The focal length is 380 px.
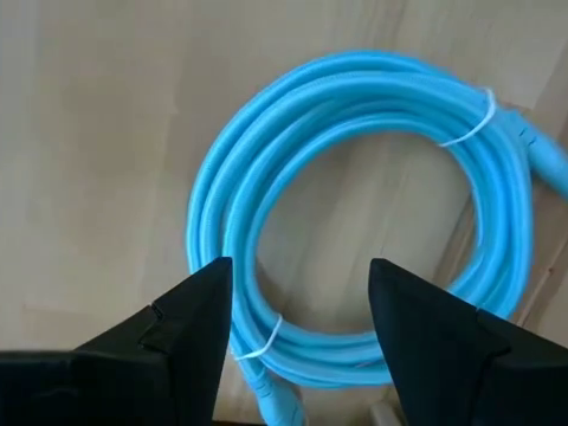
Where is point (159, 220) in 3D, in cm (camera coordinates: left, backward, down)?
(5.0, -15.2, 0.3)

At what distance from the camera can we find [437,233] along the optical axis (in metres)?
0.172

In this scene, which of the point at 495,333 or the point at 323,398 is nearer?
the point at 495,333

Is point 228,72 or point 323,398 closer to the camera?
point 228,72

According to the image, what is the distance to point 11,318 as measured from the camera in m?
0.154

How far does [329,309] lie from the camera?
0.582ft

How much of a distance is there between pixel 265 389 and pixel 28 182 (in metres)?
0.128

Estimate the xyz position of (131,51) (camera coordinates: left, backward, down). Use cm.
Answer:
(5.3, -13.1, -5.6)

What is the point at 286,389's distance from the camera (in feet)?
0.587

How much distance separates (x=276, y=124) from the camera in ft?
0.417

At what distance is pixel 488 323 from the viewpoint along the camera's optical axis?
0.229ft

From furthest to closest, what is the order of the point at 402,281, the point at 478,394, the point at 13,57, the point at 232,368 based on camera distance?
1. the point at 232,368
2. the point at 13,57
3. the point at 402,281
4. the point at 478,394

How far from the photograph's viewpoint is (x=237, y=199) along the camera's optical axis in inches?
5.29

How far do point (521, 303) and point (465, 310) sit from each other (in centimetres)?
14.6

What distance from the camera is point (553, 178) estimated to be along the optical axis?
15.2 centimetres

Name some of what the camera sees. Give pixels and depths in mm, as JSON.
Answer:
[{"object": "coil", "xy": [363, 107], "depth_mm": 133}]

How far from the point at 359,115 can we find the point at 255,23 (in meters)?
0.049

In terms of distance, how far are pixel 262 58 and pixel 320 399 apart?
163 mm
